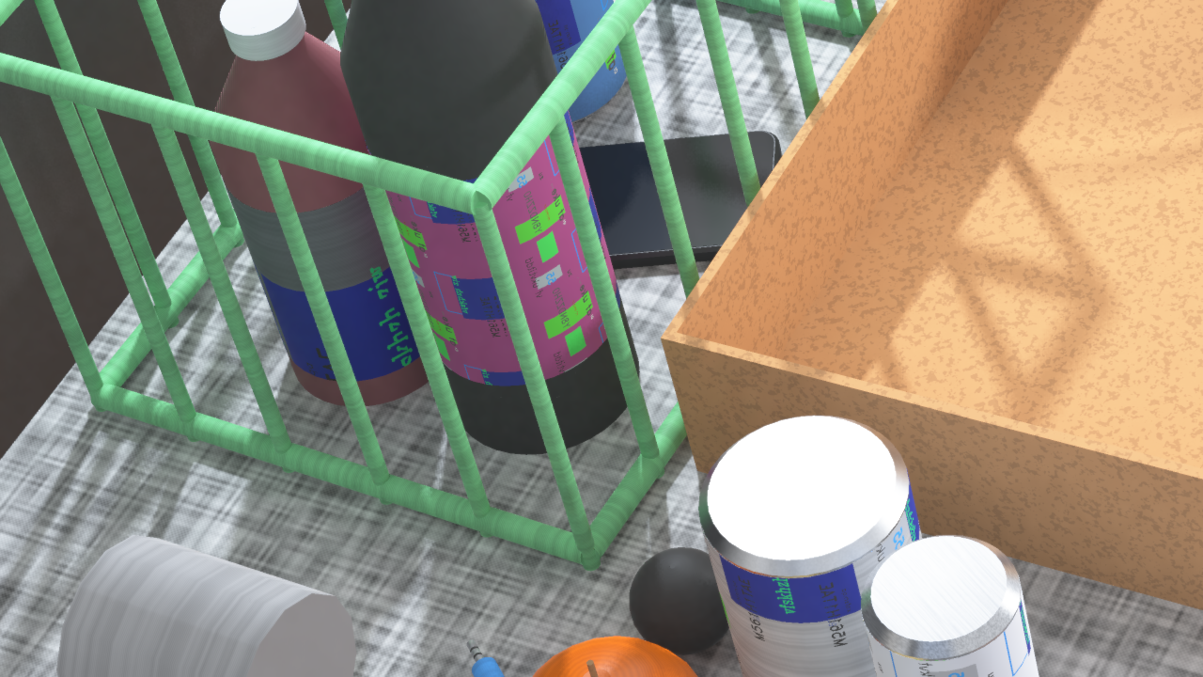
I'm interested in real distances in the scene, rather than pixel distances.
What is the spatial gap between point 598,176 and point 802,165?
0.132 m

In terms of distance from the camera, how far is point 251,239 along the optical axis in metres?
1.625

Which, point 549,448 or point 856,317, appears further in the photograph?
point 856,317

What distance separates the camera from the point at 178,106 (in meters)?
1.513

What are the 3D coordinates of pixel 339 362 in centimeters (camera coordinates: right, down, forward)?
(-9.9, 0.9, 157.7)

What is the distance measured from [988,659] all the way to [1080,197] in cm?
35.3

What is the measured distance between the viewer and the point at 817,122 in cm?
162.5

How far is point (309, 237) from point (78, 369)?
0.538ft

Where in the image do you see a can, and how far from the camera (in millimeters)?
[804,541], 1430 millimeters

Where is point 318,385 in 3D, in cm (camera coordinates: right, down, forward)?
(-11.4, 1.9, 167.4)

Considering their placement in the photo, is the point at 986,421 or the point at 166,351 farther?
the point at 166,351

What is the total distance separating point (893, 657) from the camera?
4.480 feet

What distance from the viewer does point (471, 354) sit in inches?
63.06

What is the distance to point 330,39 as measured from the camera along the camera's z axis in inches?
72.23

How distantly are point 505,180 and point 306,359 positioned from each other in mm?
234

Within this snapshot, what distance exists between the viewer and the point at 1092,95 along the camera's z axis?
67.28 inches

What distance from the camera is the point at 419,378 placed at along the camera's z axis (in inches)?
65.81
